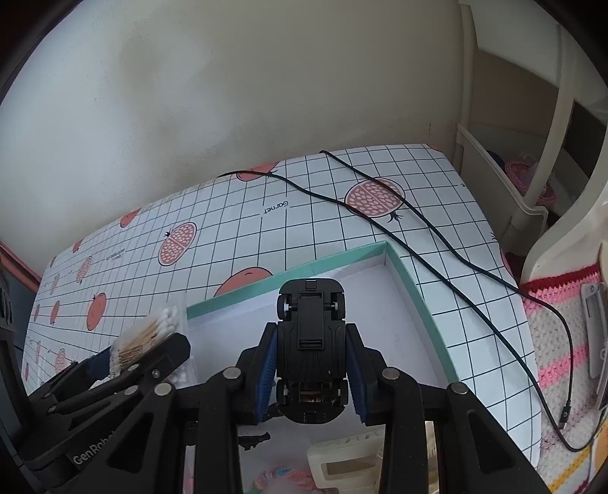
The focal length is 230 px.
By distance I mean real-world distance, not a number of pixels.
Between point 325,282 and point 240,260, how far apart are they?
0.142 meters

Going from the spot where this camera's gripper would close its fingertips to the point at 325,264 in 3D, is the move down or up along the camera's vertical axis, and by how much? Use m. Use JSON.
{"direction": "up", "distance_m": 0.040}

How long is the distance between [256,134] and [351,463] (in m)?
0.443

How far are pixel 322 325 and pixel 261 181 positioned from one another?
0.828 feet

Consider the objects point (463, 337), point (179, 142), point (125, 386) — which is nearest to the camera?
point (125, 386)

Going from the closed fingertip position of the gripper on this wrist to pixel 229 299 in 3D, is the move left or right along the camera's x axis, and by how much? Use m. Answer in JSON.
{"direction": "left", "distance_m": 0.067}

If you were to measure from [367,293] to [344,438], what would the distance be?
0.378 ft

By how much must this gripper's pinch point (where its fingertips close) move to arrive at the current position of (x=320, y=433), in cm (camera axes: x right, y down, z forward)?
(0.8, 8.3, 1.0)

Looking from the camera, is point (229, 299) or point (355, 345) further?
point (229, 299)

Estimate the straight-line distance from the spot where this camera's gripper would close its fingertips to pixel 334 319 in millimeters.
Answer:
22

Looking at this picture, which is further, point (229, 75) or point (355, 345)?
point (229, 75)

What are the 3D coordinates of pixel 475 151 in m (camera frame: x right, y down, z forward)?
(0.262, -0.185, 0.264)

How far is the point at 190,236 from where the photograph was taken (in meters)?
0.279

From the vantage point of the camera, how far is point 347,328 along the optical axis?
10.9cm

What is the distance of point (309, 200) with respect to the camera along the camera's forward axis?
262 millimetres

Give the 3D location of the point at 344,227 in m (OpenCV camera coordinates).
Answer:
(0.036, -0.042, 0.232)

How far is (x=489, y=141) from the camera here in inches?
11.16

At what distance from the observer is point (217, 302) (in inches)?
7.38

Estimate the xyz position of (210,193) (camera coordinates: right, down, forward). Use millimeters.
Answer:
(-146, -112, 316)

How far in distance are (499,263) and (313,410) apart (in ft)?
0.689

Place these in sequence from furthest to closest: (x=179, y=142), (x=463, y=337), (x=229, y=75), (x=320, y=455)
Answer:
(x=179, y=142)
(x=229, y=75)
(x=463, y=337)
(x=320, y=455)

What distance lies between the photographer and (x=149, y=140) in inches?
12.59

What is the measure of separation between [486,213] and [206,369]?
0.425 m

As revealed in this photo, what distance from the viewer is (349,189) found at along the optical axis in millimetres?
258

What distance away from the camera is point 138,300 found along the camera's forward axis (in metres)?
0.245

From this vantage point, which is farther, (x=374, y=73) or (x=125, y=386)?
(x=374, y=73)

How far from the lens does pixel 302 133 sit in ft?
1.154
